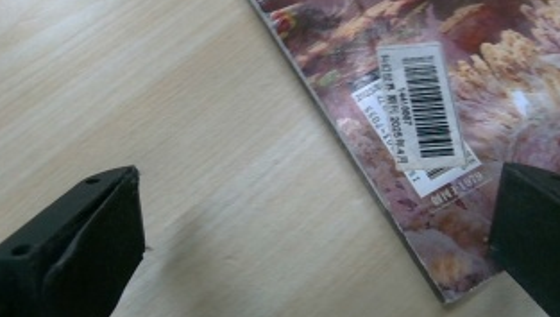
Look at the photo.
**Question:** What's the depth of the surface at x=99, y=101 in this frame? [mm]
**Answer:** roughly 128 mm

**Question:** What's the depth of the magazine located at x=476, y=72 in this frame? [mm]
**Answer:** roughly 115 mm

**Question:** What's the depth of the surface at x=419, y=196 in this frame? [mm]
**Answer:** roughly 108 mm

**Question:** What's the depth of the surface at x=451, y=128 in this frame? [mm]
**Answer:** roughly 113 mm

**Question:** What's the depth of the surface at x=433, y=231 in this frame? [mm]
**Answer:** roughly 105 mm

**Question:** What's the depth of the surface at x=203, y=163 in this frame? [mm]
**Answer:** roughly 118 mm

